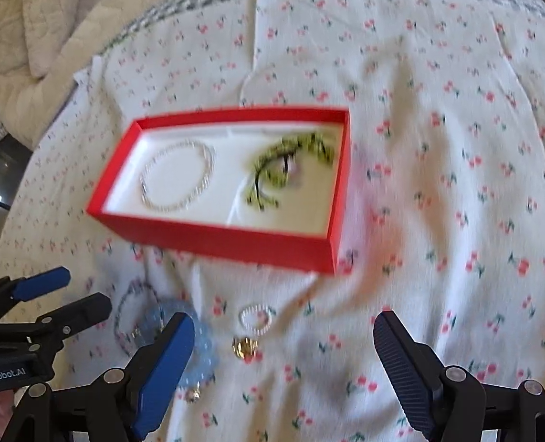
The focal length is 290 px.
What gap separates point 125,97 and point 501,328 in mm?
430

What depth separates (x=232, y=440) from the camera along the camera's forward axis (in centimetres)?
15.1

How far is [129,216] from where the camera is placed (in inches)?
6.78

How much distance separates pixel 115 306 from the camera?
0.219m

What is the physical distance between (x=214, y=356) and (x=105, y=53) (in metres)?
0.534

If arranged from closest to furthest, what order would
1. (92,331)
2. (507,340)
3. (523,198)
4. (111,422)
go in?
(111,422) < (507,340) < (523,198) < (92,331)

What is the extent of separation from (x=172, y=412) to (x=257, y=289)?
0.370ft

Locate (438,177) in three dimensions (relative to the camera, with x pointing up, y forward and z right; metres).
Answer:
(0.032, 0.182, 0.116)

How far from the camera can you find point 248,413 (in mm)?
160

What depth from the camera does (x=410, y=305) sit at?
0.156 m

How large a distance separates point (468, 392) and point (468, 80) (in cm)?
25.7

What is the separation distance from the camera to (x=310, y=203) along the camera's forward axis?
17.0 centimetres

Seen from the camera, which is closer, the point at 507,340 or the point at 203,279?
the point at 507,340

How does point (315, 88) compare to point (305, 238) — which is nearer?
point (305, 238)

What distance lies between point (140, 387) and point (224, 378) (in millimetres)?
125

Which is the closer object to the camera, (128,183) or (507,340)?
(507,340)

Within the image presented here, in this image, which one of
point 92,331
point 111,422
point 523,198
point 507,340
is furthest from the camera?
point 92,331

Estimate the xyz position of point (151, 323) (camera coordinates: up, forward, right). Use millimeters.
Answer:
(-79, 207, -96)

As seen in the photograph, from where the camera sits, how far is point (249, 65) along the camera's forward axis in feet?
0.965

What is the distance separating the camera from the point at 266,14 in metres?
0.289

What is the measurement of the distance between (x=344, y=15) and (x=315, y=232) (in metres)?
0.267

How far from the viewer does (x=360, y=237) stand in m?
0.192

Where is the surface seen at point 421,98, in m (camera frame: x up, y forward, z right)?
(0.103, 0.205, 0.121)
